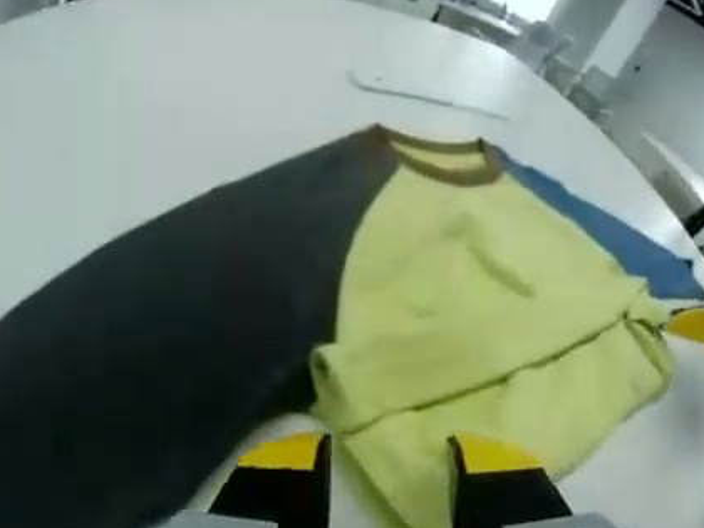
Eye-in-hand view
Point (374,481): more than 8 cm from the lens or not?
Yes
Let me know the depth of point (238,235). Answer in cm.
~18.1 cm
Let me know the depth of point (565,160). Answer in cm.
~42.8 cm
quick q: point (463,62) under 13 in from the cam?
No
